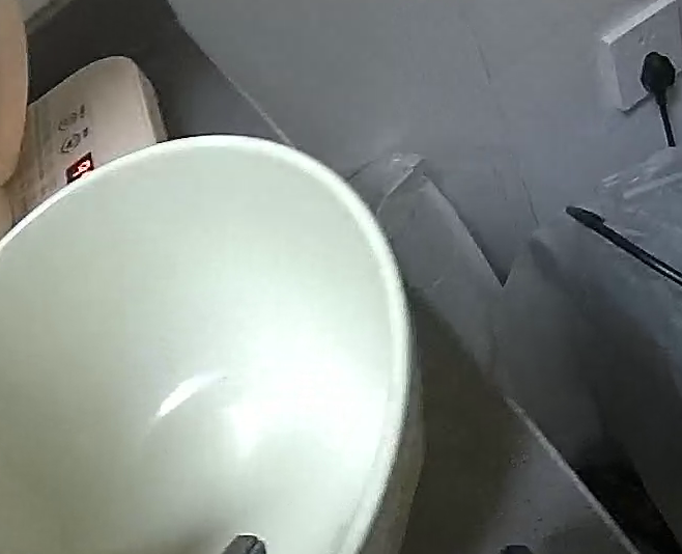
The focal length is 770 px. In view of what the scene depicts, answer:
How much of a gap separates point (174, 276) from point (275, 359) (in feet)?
0.121

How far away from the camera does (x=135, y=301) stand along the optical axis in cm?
21.8

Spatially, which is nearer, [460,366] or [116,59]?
[460,366]

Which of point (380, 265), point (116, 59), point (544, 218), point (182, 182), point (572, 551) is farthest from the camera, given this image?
point (544, 218)

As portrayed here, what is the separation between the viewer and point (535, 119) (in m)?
0.601

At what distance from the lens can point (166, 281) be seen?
0.215m

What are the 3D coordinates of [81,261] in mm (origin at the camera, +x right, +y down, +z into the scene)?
(-75, -6, 214)

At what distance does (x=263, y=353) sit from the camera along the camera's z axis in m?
0.213

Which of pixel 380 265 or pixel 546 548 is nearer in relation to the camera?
pixel 380 265

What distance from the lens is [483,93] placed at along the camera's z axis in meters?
0.557

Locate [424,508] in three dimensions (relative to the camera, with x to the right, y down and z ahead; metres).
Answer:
(0.022, 0.060, 0.194)

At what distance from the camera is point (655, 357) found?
0.449 m

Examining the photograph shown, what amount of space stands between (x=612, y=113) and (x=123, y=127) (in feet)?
1.546

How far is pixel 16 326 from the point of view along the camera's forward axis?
0.697 ft

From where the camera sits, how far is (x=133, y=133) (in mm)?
300

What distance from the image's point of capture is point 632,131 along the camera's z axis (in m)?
0.662

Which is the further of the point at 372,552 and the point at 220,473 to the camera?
the point at 220,473

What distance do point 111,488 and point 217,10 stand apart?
11.61 inches

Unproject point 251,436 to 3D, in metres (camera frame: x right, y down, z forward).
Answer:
(-0.026, 0.045, 0.216)

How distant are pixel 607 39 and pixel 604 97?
0.196 ft

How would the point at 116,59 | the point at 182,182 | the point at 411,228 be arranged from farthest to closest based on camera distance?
the point at 411,228 → the point at 116,59 → the point at 182,182

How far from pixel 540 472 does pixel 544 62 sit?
1.474ft

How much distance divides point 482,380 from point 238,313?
0.070 meters
